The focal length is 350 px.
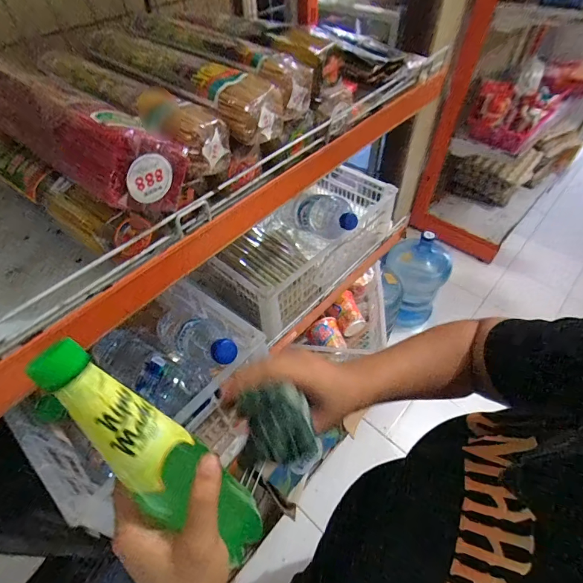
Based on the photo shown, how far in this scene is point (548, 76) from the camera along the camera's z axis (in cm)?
174.2

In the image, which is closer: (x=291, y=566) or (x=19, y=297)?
(x=19, y=297)

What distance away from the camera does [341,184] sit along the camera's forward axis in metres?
0.837

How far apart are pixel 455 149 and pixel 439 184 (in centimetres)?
32.1

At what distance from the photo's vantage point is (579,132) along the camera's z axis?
1954 millimetres

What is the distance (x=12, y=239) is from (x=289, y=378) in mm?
340

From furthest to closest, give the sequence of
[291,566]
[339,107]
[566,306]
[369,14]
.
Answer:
[566,306], [369,14], [291,566], [339,107]

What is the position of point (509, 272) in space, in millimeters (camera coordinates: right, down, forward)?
(1149, -100, 1829)

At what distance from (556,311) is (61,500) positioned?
213.1 cm

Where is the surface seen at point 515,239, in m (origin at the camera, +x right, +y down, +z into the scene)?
(1.222, -0.285, 1.893)

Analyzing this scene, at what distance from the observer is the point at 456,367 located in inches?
14.98

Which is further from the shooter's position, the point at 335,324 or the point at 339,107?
the point at 335,324

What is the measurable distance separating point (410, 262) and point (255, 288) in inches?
37.80

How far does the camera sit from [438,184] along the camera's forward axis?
1.928m

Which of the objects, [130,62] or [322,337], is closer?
[130,62]

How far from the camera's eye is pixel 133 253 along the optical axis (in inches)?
13.31

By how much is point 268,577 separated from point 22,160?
4.220 feet

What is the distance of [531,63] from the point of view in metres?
1.551

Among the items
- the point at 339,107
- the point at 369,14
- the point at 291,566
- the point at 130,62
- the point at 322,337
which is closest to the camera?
the point at 130,62

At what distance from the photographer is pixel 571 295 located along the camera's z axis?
1768 mm

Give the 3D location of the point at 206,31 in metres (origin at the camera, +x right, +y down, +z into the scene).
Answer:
(-0.103, -0.315, 0.420)

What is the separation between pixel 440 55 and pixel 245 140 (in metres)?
0.454

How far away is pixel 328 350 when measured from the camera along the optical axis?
2.914 ft
